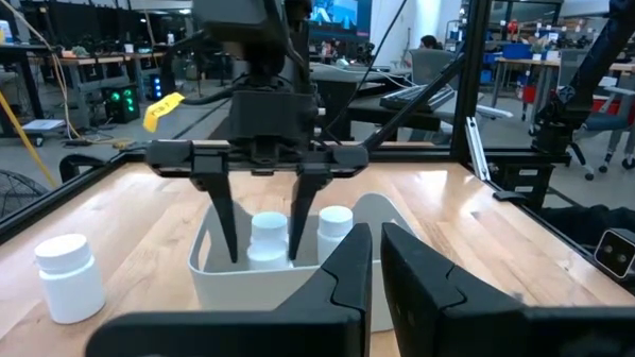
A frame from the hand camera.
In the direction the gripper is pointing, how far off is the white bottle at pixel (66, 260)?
15.2 centimeters

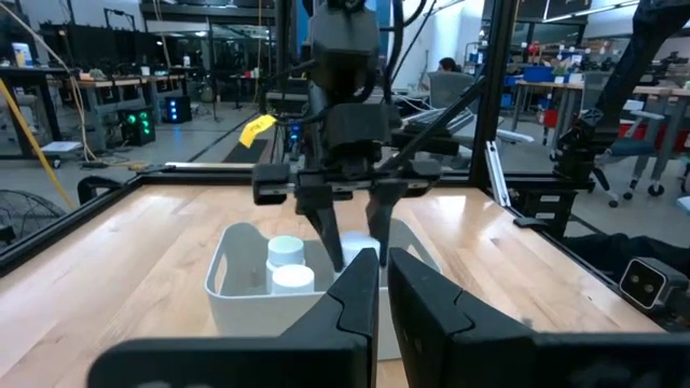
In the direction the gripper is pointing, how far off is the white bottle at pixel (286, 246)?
20.8 centimeters

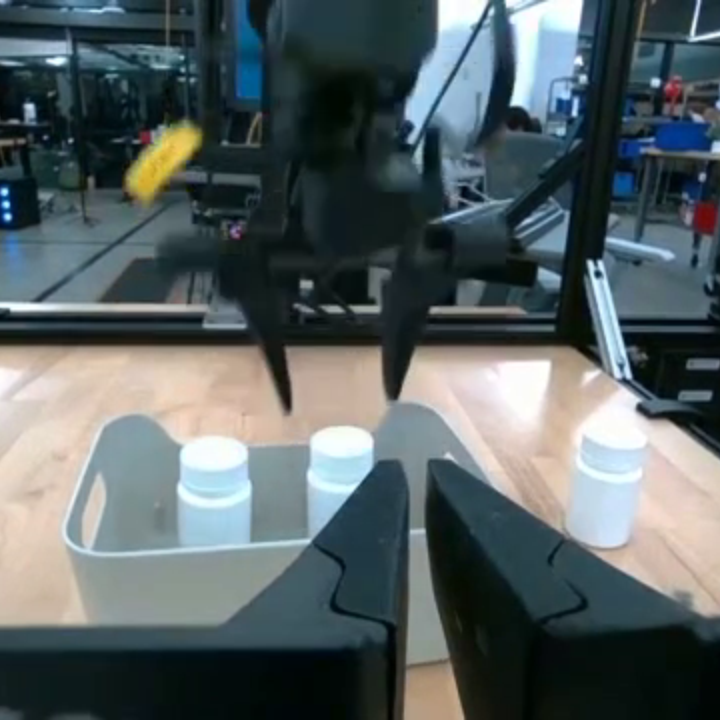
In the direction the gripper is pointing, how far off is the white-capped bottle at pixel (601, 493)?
24.7 centimeters

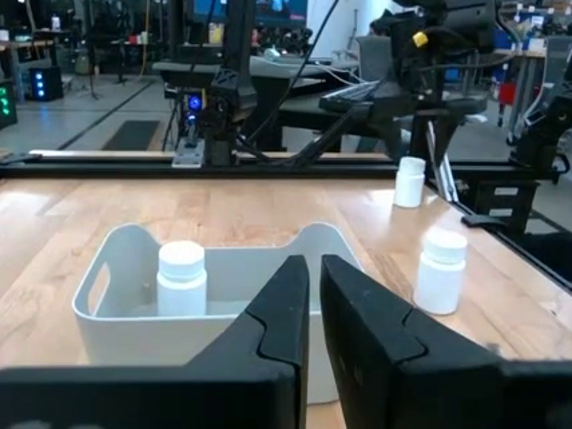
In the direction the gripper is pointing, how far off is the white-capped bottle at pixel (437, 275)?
24.7 centimeters

